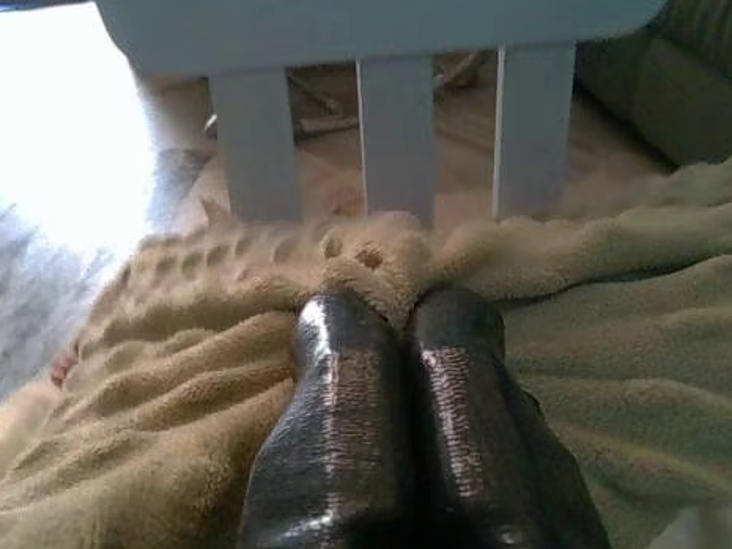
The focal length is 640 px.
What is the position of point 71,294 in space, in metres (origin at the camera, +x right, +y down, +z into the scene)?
(-0.422, 0.030, 0.914)

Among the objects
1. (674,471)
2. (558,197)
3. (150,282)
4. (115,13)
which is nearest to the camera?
(674,471)

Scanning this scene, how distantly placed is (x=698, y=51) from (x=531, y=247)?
91.9 cm

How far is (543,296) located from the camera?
117mm

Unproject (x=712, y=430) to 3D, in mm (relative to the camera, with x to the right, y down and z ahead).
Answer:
(52, 23, 96)

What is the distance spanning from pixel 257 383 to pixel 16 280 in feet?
3.177

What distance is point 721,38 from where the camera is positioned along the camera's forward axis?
2.735 ft

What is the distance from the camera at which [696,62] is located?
0.894 m

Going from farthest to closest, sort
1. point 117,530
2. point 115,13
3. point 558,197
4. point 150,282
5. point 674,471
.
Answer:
point 558,197 → point 115,13 → point 150,282 → point 674,471 → point 117,530

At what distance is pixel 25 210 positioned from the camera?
1.078 m

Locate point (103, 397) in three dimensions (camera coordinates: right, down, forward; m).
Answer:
(-0.048, 0.023, 0.116)

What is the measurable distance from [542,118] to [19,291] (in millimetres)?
810

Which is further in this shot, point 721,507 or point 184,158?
point 184,158

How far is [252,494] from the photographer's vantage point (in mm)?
61

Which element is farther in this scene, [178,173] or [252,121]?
[178,173]

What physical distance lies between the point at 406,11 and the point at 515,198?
0.142 m

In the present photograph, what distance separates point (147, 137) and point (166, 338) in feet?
3.980

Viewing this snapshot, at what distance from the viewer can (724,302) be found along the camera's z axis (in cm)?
11.6

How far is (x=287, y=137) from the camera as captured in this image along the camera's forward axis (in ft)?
1.274

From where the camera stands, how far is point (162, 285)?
168mm

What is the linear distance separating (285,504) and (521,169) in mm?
388

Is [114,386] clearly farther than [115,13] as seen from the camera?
No

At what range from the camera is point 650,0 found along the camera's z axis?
0.376 metres
